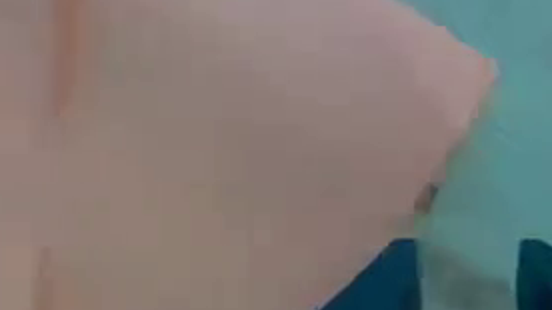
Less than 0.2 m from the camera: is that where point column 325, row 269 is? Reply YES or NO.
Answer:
YES
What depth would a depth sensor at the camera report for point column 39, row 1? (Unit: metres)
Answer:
0.103
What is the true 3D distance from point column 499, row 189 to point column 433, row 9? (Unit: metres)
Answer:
0.030
